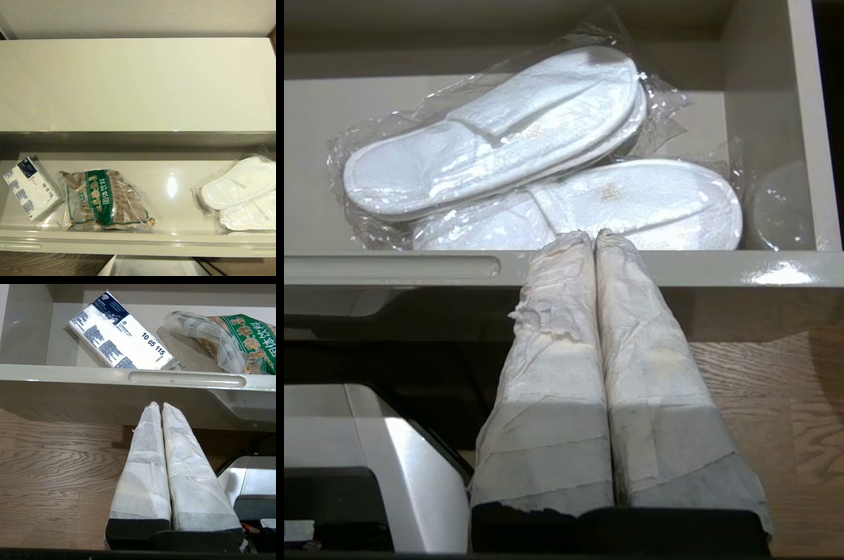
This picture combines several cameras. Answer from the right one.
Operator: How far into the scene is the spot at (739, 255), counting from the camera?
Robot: About 0.275 m
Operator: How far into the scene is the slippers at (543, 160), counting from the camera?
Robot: About 0.452 m
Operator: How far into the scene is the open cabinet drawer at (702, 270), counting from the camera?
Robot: About 0.272 m
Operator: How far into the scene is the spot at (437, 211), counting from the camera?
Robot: About 0.455 m
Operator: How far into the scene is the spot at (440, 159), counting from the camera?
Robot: About 0.460 m
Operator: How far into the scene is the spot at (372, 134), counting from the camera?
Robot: About 0.474 m
